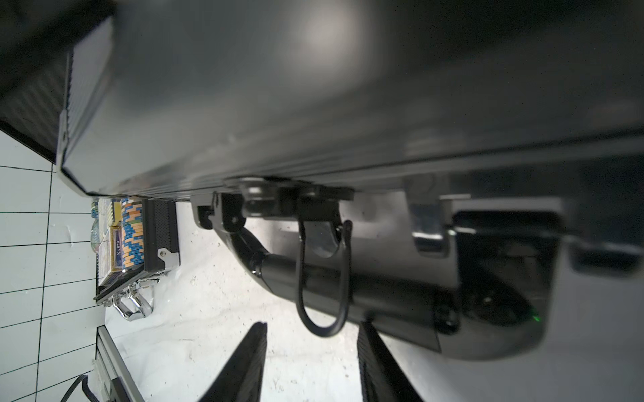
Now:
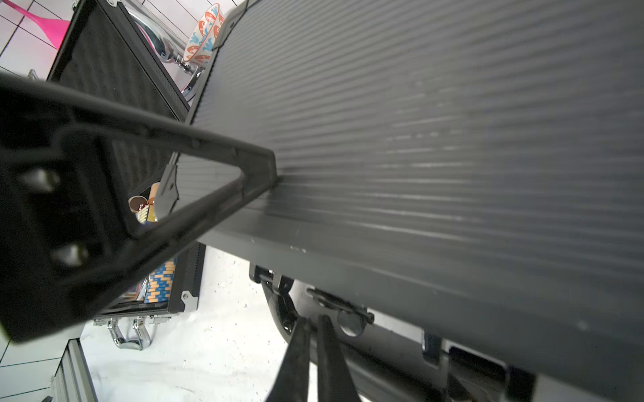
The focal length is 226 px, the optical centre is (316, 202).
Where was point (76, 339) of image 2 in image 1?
[103, 325]
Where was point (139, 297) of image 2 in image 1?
[120, 267]
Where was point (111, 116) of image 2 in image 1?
moved
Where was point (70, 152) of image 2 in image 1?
out of view
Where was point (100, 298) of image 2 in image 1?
moved
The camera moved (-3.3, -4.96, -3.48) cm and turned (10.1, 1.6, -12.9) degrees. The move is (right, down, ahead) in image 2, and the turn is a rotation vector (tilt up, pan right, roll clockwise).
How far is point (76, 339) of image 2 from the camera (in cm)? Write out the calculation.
Same point in image 1: (103, 325)
Lens distortion: small, but non-square pixels can throw off triangulation
Estimated depth: about 48.3 cm
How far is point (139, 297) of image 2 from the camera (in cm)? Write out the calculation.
Same point in image 1: (120, 267)
Lens distortion: small
Corrected for the turn = (120, 267) rotated by (-10.1, -1.6, 12.9) degrees = (83, 263)
Disparity in x = 83 - 139 = -56 px
Pixels from centre = 83 - 316 = -233 px
Depth = (focal length * move right - pixels from centre * move ahead) / disparity = (226 * (-3.3) - (-233) * (-3.48)) / (-56) = (-745.8 - 810.84) / (-56) = -1556.64 / (-56) = 27.8 cm
